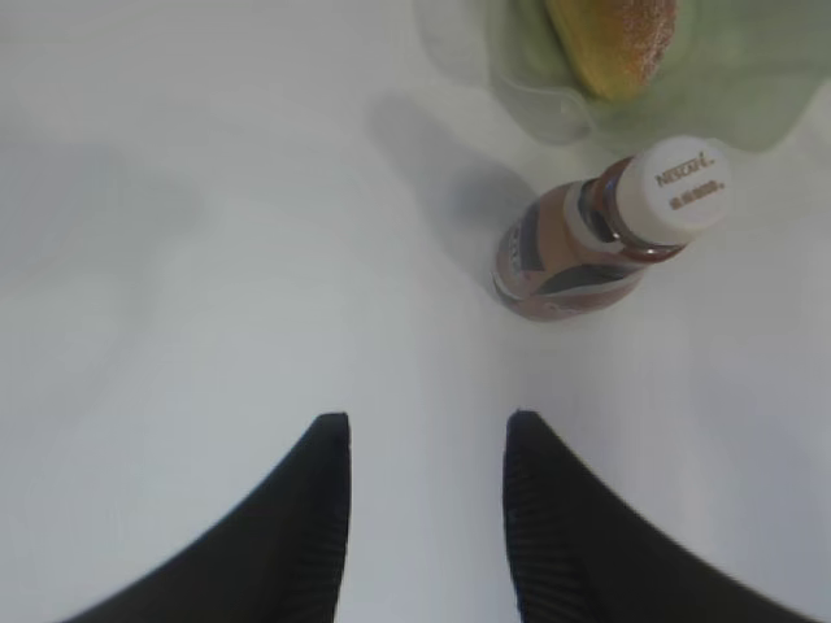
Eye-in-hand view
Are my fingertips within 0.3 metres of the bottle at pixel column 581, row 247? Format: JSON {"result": true}
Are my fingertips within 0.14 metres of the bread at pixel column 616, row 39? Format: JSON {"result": false}
